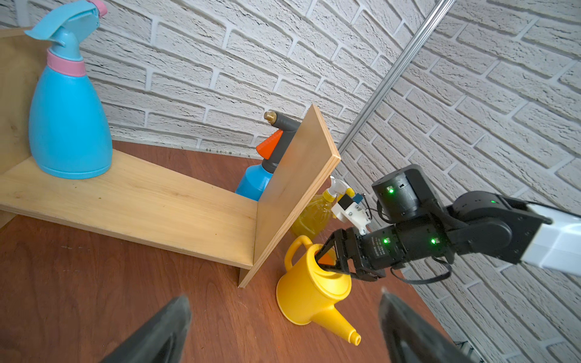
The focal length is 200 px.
**Question:** With depth held fixed, what translation aligns the gripper with the blue pump sprayer at (69, 134) in cm? A rough figure will do.
**Answer:** 27 cm to the left and 3 cm up

**Question:** How far to the left or right of where the gripper is pointing is the translucent yellow spray bottle in cm? A rough figure will do.
**Answer:** 7 cm to the right

**Question:** What's the forward offset of the yellow watering can from the fingertips along the tool axis in cm? A rough figure will do.
**Answer:** 17 cm

**Question:** Would you say the yellow watering can is left or right of the gripper?
**Answer:** right

**Question:** What is the remaining forward travel for the fingers to reach the blue pump sprayer at (69, 134) in cm? A rough figure will do.
**Answer:** 19 cm

